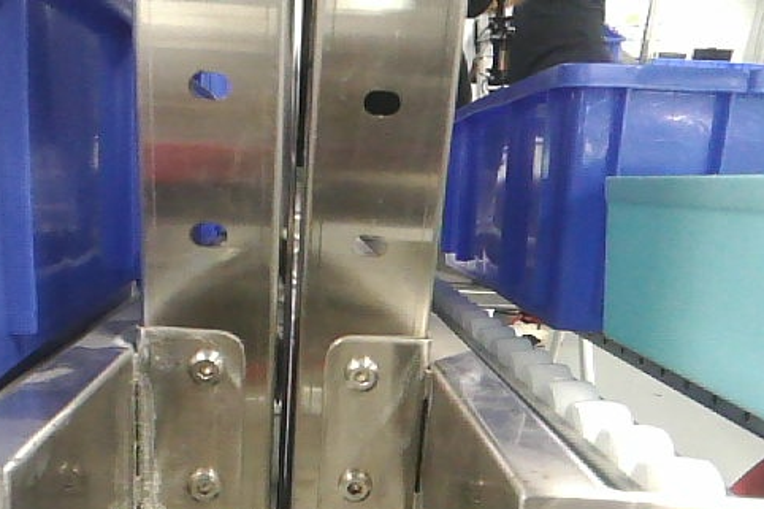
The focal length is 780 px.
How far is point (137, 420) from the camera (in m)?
0.284
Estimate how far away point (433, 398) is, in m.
0.275
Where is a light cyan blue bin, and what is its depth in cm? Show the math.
Location: (712, 254)
Edge pixels: (710, 176), (710, 389)
Span in the image = 389 - 176 = 213 px
Real span ≈ 9.8 cm
Distance from the camera = focal length × real span / span in the image = 780 × 9.8 / 213 = 35.9 cm
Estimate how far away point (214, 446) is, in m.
0.289
